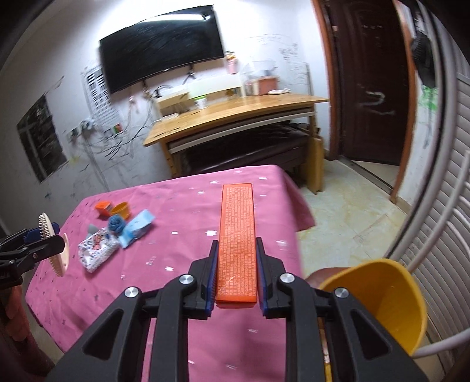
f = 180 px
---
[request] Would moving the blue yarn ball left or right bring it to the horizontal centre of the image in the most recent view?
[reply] right
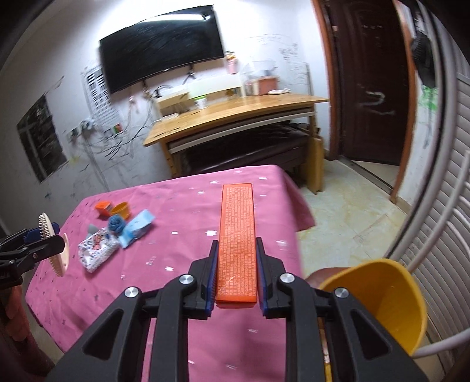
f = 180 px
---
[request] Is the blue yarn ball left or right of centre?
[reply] left
